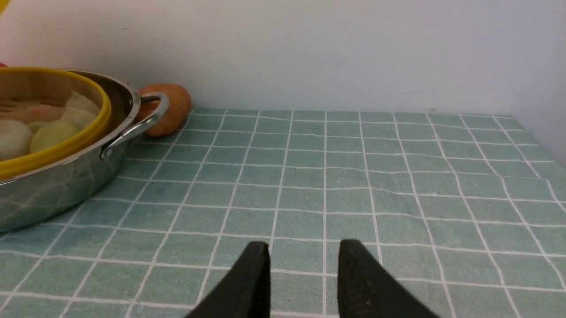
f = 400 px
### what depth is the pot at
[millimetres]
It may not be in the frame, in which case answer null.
359

